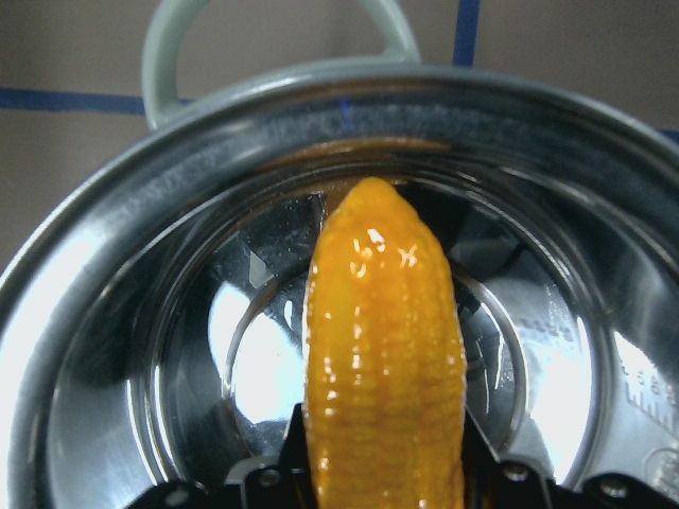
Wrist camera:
shallower of the spot at 588,301 and the spot at 124,283 ... the spot at 124,283
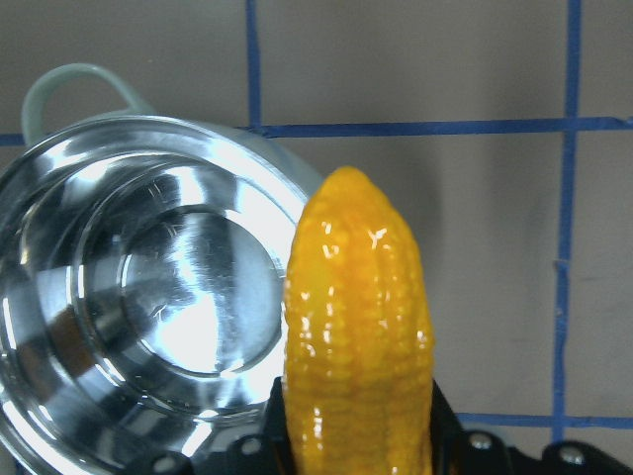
shallower of the spot at 385,333 and the spot at 575,63 ... the spot at 385,333
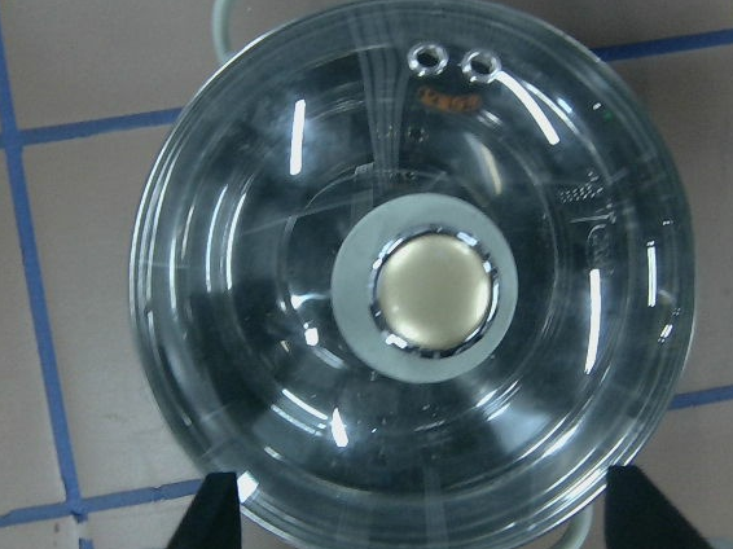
shallower of the spot at 47,312 and the spot at 346,65 ... the spot at 346,65
